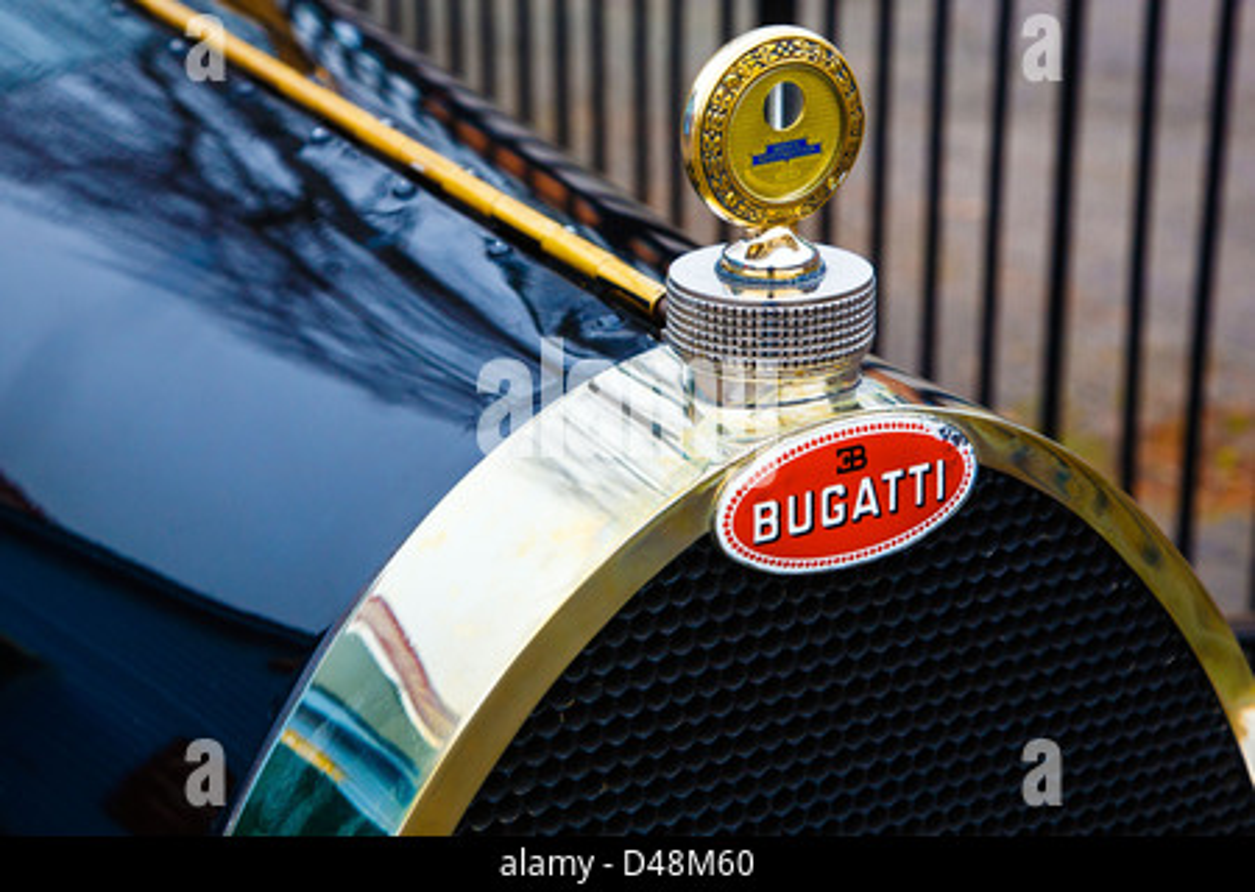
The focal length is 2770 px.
Q: Which item takes up more length in the real world, the hood ornament or the red oval badge located at (846, 494)?
A: the hood ornament
Q: Need depth of the red oval badge located at (846, 494) from the camera. Measure in inches.
A: 40.5in
Q: What's the distance from my viewpoint to the hood ornament in inches?
A: 40.8in
Q: How far away does the brass gauge bezel sit from the point where this was shot in inches?
A: 39.8in
Q: how wide would u say the hood ornament is
Measure in inches.
A: 2.8in
Q: For a 2in opening, is the brass gauge bezel narrow enough?
A: no
